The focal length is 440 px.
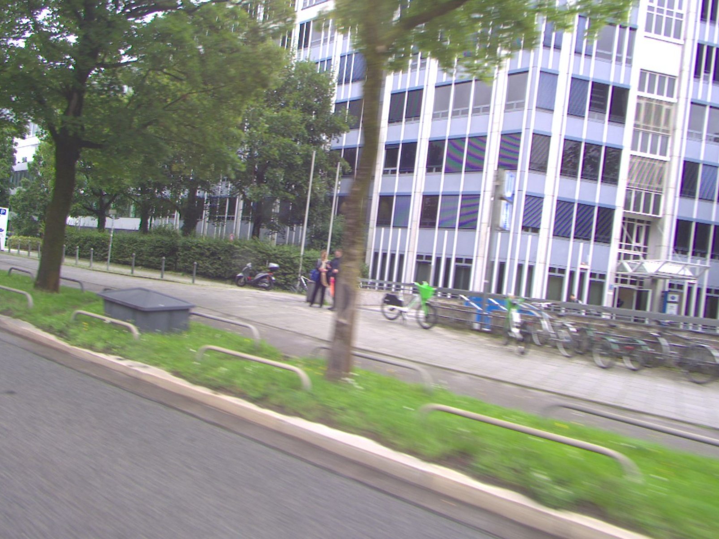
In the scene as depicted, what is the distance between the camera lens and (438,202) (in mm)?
26056

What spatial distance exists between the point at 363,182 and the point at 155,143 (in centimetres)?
625

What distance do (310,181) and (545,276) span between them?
43.5ft

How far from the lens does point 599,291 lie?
24.6m

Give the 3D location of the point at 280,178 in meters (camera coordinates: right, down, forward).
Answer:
(-3.88, -4.27, 21.58)

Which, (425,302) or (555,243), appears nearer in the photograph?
(425,302)

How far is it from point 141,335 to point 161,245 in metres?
21.1

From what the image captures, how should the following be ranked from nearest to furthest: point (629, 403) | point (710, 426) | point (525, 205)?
point (710, 426) → point (629, 403) → point (525, 205)

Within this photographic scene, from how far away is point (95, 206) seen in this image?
36609 millimetres

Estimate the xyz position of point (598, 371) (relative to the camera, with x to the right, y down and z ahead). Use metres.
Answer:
(4.50, 1.86, 8.55)

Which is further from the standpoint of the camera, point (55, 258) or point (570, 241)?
point (570, 241)

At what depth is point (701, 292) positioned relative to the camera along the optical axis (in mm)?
25737

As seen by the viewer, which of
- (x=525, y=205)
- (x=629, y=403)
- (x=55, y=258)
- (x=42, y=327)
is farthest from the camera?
(x=525, y=205)

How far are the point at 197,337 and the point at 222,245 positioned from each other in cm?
1622

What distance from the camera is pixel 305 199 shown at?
79.2 feet

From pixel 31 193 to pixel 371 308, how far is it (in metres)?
42.4

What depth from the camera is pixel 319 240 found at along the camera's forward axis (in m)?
27.3

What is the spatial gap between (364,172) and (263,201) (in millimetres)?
18922

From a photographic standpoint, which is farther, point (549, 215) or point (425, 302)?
point (549, 215)

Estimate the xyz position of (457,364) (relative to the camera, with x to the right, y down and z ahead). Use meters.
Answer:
(1.72, 1.62, 7.88)

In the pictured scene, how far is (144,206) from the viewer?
3186 cm

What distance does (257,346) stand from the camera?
279 inches

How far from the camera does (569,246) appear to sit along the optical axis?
24.0 meters
